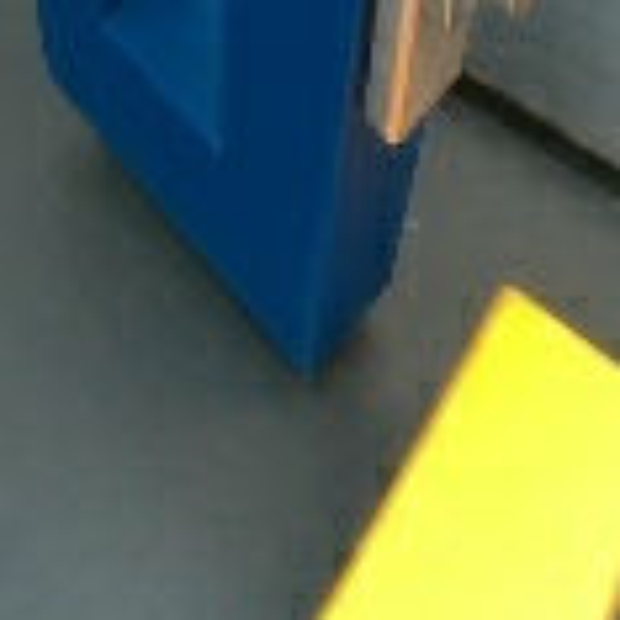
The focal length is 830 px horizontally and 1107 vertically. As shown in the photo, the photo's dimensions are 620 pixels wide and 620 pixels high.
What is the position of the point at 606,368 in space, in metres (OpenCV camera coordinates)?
(0.057, 0.008, 0.164)

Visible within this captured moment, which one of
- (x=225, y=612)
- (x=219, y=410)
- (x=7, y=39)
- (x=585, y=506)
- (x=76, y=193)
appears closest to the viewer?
(x=585, y=506)

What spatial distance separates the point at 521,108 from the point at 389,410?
0.083 metres

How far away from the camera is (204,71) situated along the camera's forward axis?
0.183 metres

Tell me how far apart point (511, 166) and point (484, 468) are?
0.332 ft

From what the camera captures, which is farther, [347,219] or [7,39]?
[7,39]

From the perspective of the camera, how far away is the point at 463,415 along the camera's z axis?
15.8cm

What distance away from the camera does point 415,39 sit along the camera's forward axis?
0.395 ft

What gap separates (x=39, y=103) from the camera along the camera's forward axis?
240 millimetres

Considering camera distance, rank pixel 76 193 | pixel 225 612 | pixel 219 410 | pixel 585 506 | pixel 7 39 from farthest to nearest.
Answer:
pixel 7 39
pixel 76 193
pixel 219 410
pixel 225 612
pixel 585 506

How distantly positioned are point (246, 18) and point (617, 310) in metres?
0.123

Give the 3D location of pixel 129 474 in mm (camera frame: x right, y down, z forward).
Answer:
(-41, 27, 191)

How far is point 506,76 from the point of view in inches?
9.28

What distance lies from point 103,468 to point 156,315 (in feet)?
0.109

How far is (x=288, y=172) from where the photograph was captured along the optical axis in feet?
0.509

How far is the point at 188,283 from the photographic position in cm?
21.4

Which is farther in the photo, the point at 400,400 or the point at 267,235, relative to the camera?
the point at 400,400

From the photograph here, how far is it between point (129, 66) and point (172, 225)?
45mm

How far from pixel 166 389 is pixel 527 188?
0.108 metres

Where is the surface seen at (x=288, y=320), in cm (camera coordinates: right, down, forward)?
(-0.5, 0.1, 18.1)

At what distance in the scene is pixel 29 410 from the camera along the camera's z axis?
0.196m

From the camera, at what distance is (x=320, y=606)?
0.180 metres

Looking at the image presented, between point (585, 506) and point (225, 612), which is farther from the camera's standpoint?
point (225, 612)
